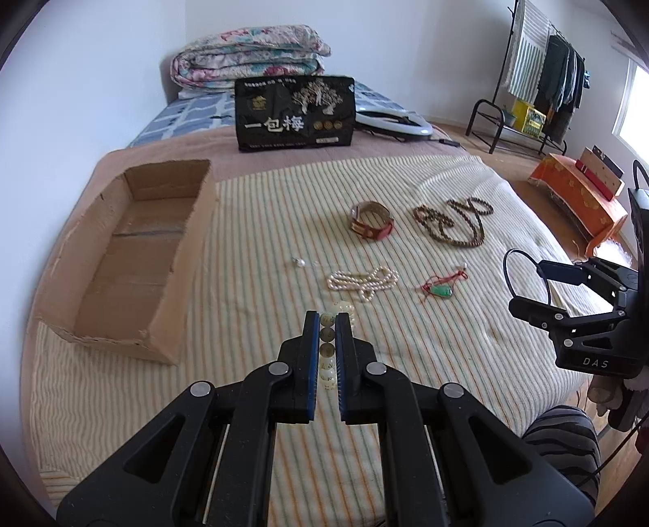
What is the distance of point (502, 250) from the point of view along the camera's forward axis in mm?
321

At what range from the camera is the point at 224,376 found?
193 millimetres

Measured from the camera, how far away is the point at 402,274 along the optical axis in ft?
0.911

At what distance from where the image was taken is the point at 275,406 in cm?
6.2

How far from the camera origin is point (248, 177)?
37.5 centimetres

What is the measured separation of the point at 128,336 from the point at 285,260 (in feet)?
0.638

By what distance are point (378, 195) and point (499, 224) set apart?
22.9 centimetres

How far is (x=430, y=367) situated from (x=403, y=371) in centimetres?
2.9

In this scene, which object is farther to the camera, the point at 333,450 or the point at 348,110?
the point at 348,110

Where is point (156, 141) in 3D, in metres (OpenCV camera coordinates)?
(-0.431, -0.308, 0.477)

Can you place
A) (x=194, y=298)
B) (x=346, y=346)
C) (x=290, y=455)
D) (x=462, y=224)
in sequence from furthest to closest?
(x=462, y=224) > (x=194, y=298) > (x=290, y=455) > (x=346, y=346)

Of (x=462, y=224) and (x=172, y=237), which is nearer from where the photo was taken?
(x=172, y=237)

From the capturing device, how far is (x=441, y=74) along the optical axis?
4.679 feet

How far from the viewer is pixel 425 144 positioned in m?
0.545

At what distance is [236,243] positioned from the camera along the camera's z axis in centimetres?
28.8

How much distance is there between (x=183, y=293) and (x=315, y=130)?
39.0cm

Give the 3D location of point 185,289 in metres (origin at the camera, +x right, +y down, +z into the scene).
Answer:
(-0.134, 0.026, 0.215)

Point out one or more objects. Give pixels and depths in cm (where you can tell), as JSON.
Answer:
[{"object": "clothes rack", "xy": [540, 80]}, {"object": "black printed bag", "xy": [295, 112], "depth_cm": 41.8}, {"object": "folded quilt", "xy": [251, 55], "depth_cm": 80.3}, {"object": "orange-covered stand", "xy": [580, 194]}, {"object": "open cardboard box", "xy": [132, 251], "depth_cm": 25.5}, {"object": "pale bead bracelet", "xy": [327, 348]}]
